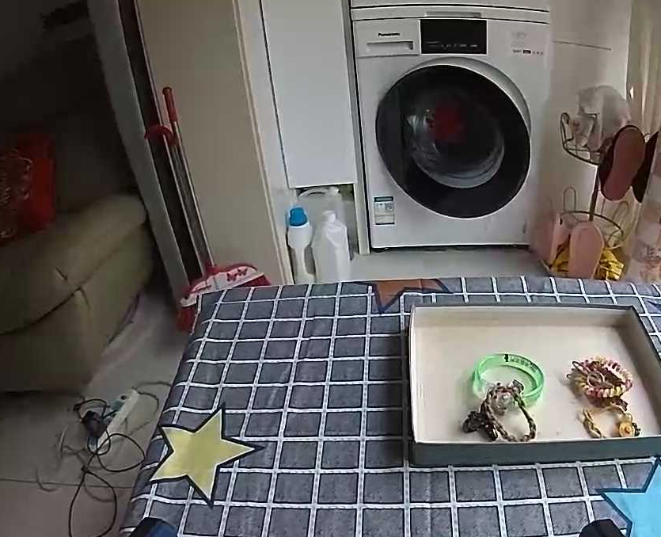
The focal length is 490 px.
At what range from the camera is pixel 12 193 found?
1.410 meters

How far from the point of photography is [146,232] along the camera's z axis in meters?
1.461

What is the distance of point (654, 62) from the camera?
3.821 feet

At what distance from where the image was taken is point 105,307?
124.3cm

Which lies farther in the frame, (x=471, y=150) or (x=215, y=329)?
(x=471, y=150)

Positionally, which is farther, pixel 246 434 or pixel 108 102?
pixel 108 102

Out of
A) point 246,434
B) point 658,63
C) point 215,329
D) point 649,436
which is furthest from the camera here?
point 658,63

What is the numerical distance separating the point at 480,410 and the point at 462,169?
112.1 centimetres

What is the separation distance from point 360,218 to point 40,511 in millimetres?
1386

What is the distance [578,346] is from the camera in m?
0.531

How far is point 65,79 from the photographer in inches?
55.63

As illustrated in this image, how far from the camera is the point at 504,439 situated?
436mm

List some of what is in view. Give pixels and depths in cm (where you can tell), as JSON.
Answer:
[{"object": "translucent green plastic bangle", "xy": [507, 375]}, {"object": "shallow white rectangular tray", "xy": [547, 450], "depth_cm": 39.5}]

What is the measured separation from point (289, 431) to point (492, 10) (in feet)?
4.380

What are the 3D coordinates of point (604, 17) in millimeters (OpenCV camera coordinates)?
(864, -911, 1312)

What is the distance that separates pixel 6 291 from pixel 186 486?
968 millimetres

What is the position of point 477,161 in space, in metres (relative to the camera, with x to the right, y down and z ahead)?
(0.429, -0.337, 1.406)

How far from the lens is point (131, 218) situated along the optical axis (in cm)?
136.6
